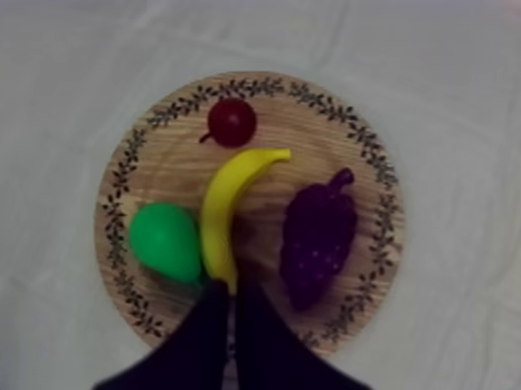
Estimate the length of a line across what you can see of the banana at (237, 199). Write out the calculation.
Real span ≈ 12.4 cm
Endpoints: (208, 272), (258, 148)
Apparent span = √((258 − 208)² + (272 − 148)²) = 134 px
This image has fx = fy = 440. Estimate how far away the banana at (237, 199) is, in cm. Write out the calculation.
Depth = focal length × real span ÷ apparent span = 440 × 12.4 ÷ 134 = 40.7 cm
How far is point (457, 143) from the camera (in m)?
0.418
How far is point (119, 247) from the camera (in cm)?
42.5
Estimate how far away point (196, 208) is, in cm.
43.0
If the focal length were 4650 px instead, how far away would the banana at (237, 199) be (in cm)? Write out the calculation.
Depth = focal length × real span ÷ apparent span = 4650 × 12.4 ÷ 134 = 430.3 cm
